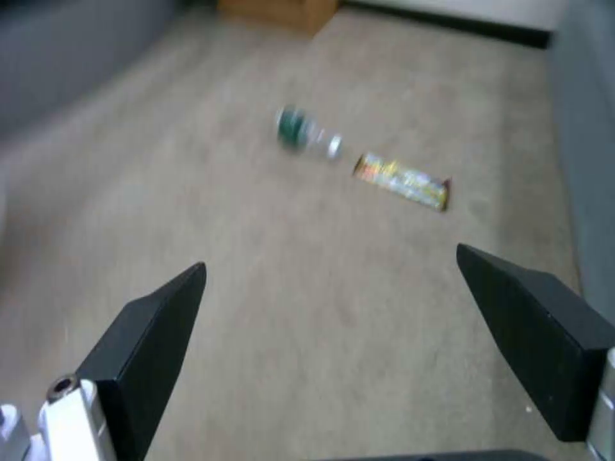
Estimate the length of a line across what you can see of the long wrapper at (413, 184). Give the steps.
Actual size ~ 20.4 cm
Opposite edges: (356, 165), (448, 196)
Size in the image = sqrt((448 - 356)**2 + (196 - 165)**2) = 97 px
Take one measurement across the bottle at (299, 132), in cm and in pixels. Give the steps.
Actual size ~ 15.9 cm
Opposite edges: (276, 117), (337, 157)
Size in the image = sqrt((337 - 276)**2 + (157 - 117)**2) = 73 px
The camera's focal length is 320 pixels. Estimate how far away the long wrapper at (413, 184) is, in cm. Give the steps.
Distance from the camera = focal length * actual size / size in the image = 320 * 20.4 / 97 = 67.3 cm
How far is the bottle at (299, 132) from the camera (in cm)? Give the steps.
Distance from the camera = focal length * actual size / size in the image = 320 * 15.9 / 73 = 69.7 cm
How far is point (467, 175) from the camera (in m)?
0.71
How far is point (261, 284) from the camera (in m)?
0.53
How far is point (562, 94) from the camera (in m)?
0.79
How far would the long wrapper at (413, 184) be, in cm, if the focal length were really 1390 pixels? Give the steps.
Distance from the camera = focal length * actual size / size in the image = 1390 * 20.4 / 97 = 292.3 cm
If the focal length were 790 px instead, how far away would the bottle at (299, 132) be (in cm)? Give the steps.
Distance from the camera = focal length * actual size / size in the image = 790 * 15.9 / 73 = 172.1 cm
